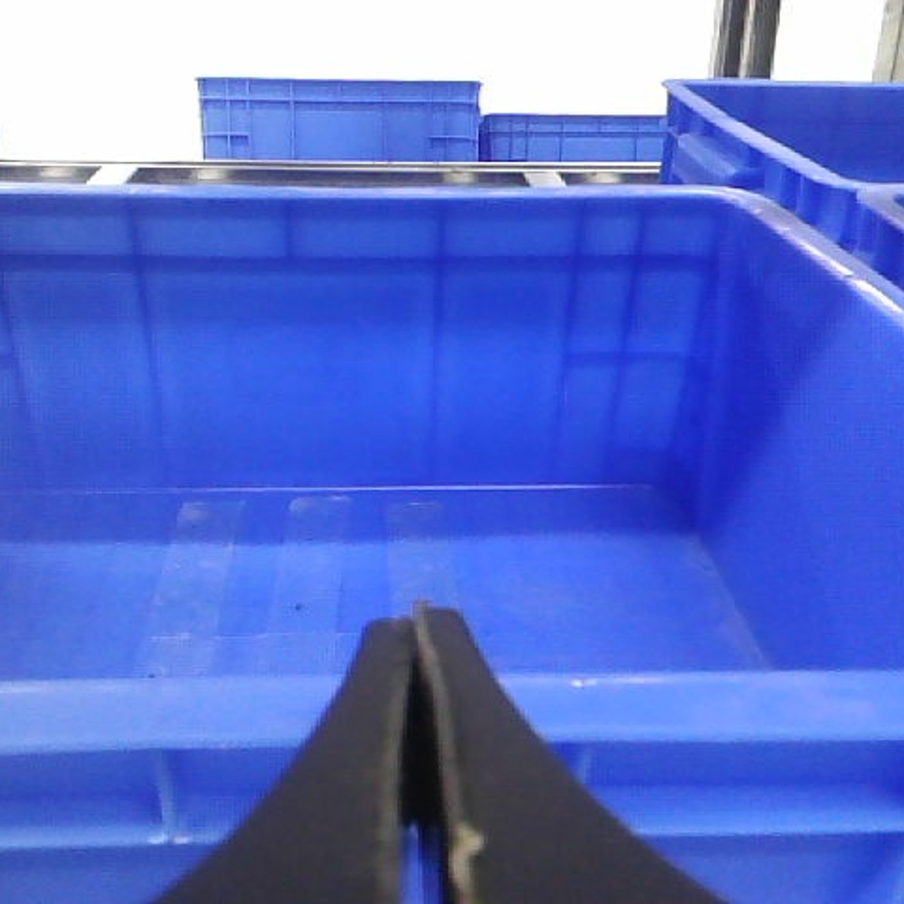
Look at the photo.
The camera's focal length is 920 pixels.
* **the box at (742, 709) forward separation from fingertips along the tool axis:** 0.027 m
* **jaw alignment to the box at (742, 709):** right: 0.054 m; down: 0.024 m
